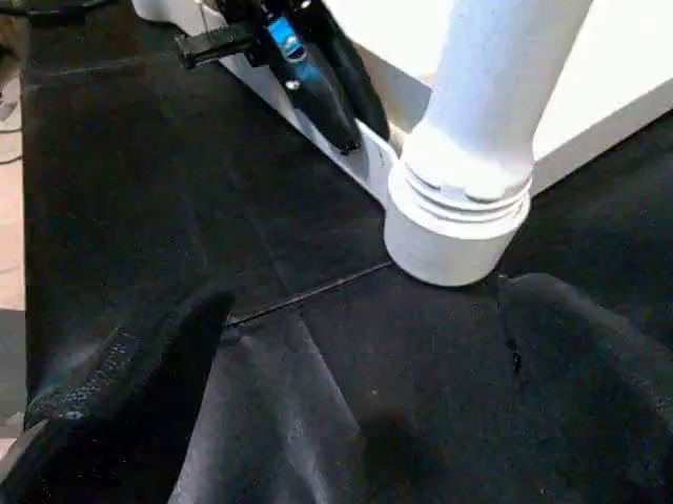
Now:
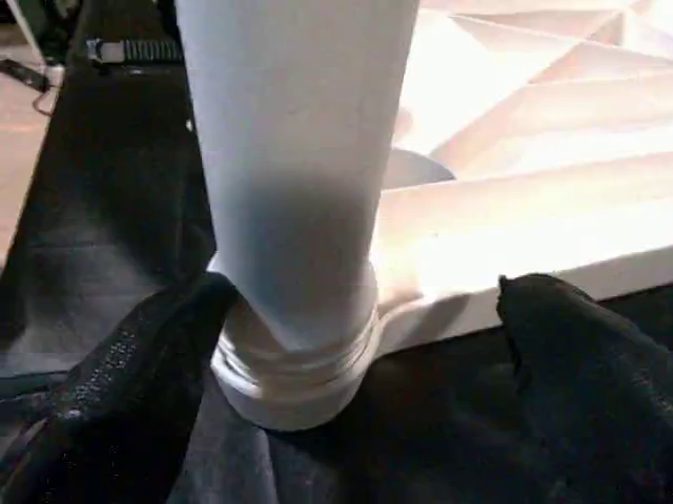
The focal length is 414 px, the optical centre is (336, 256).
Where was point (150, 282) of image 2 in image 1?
hidden
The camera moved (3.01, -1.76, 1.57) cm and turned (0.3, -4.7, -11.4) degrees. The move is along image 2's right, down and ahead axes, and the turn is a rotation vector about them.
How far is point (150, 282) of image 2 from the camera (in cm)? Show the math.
Match in image 1: hidden, so can't triangulate
Depth ≈ 19.5 cm
